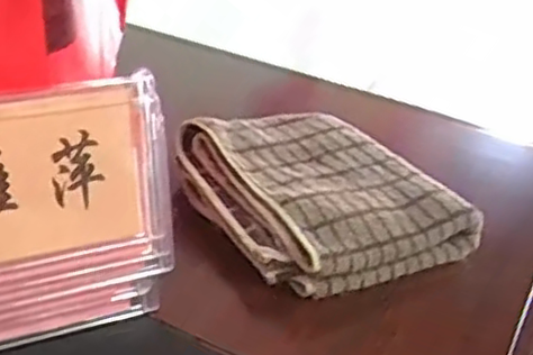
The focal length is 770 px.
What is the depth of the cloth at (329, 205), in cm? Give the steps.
Opposite edges: (185, 120), (417, 271)
Actual size ≈ 21.7 cm
Size in pixels = √((417 − 185)² + (271 − 120)²) = 277 px
Depth = focal length × actual size ÷ size in pixels = 770 × 21.7 ÷ 277 = 60.3 cm
